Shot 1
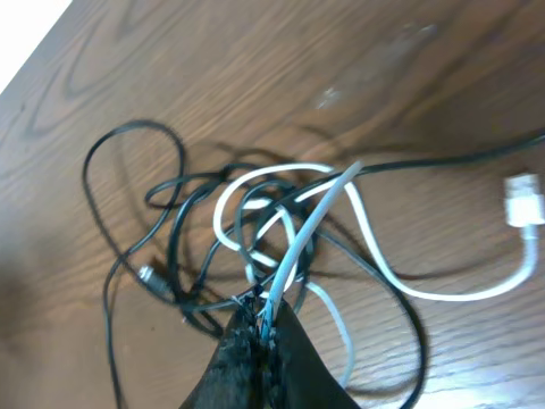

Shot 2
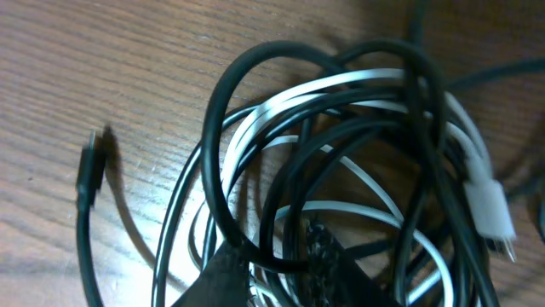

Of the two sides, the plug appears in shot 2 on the left.
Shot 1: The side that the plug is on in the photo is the right.
